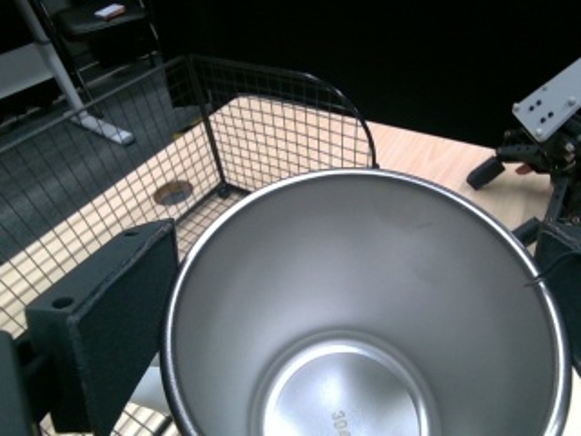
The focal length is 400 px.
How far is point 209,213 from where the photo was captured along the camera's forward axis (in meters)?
0.462

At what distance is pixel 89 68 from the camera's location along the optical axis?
95.57 inches

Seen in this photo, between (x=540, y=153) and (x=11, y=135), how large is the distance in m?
2.344

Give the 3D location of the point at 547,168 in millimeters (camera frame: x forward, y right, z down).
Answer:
(377, 260, -51)

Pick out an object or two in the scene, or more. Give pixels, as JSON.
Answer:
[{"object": "empty steel cup", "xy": [364, 300]}, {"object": "wire basket", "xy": [255, 118]}]

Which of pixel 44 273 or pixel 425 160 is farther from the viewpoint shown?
pixel 425 160

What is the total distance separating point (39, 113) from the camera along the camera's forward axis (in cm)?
218.7

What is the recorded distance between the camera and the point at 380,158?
1.666 ft

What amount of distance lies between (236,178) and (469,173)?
0.280m

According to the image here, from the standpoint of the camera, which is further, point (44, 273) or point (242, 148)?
point (242, 148)

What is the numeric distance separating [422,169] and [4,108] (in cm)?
231.3

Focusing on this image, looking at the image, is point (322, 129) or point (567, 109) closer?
point (567, 109)

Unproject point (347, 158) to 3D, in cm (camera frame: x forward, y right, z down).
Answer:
(51.3, 7.6, -7.7)

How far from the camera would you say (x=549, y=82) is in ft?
1.073

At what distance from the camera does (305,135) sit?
56.8 cm

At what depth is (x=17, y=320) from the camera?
0.392 meters

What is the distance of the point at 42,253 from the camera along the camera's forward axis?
1.478 feet

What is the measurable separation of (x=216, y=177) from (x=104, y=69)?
2.398 m
